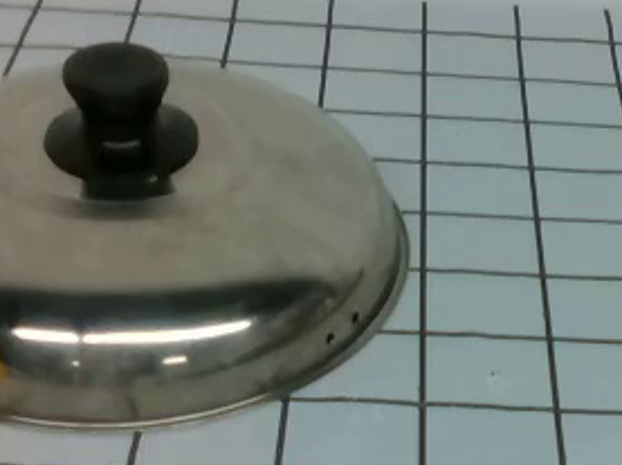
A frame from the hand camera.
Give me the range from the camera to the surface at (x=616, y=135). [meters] About 0.656 m.
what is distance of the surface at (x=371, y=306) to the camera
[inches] Somewhere near 21.1 in.
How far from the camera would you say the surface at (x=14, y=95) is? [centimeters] I'd say 58.0 cm.
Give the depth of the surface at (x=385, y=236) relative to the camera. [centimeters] 56.0 cm.
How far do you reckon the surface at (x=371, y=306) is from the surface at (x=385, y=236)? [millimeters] 37 mm
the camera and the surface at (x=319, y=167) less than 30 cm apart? No.
